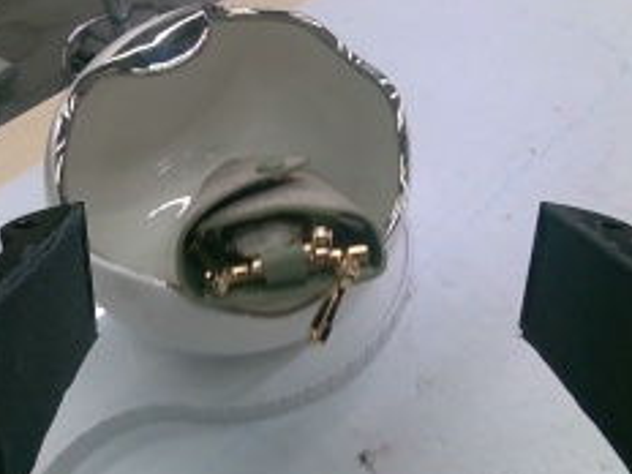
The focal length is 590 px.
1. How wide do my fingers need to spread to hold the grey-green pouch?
Somewhere near 5.8 cm.
